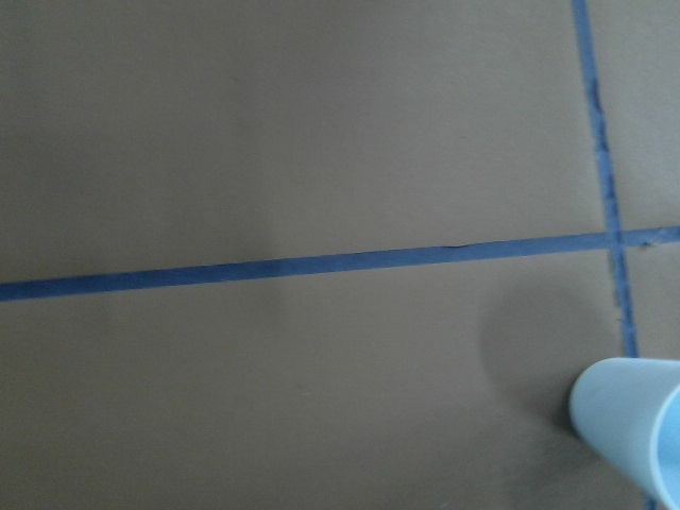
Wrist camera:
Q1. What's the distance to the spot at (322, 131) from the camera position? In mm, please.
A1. 318 mm

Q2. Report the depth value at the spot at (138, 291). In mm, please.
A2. 298 mm

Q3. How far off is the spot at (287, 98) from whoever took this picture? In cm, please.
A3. 31.6 cm

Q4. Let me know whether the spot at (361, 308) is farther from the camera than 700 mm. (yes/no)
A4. no

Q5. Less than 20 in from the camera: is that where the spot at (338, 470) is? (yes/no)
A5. yes

